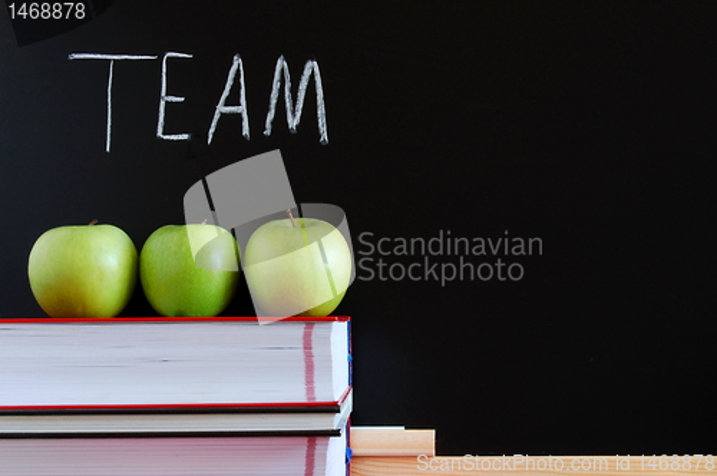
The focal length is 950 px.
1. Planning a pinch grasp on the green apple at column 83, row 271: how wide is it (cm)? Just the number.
7.7
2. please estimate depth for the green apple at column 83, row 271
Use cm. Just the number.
67.1
